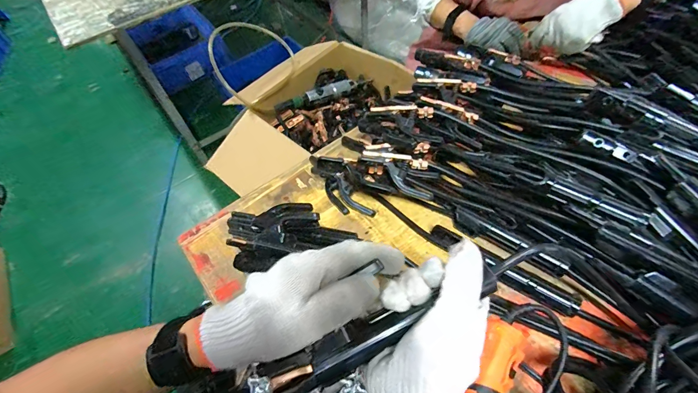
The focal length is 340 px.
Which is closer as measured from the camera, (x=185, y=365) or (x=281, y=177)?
(x=185, y=365)

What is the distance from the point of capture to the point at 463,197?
1.601 feet

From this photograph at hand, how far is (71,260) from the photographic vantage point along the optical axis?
4.748 ft

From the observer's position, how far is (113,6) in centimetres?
99.1

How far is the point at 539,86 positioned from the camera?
55.4 centimetres

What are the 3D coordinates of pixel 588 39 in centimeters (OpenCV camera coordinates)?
(41.4, -27.1, 58.1)

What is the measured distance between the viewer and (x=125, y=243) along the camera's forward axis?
1.489 meters

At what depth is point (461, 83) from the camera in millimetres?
549

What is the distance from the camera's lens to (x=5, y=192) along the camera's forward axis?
1.759 meters

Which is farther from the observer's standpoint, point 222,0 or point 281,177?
point 222,0

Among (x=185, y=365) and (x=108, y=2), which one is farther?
(x=108, y=2)

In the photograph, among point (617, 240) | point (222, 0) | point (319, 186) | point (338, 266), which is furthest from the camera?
point (222, 0)

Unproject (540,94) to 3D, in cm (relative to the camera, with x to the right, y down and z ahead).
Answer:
(30.8, -16.3, 54.0)

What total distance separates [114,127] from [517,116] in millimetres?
2303

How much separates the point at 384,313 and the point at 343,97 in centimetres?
77.3

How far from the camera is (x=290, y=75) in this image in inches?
34.97

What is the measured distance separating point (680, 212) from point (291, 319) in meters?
0.493

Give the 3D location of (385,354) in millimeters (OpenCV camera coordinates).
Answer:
(27, 117, 248)

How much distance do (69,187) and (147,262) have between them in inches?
33.83

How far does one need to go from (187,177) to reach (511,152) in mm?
1569

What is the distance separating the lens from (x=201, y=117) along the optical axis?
85.99 inches

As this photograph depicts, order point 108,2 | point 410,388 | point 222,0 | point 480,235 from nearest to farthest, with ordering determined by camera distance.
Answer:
point 410,388 < point 480,235 < point 108,2 < point 222,0

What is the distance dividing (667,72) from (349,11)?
1697mm
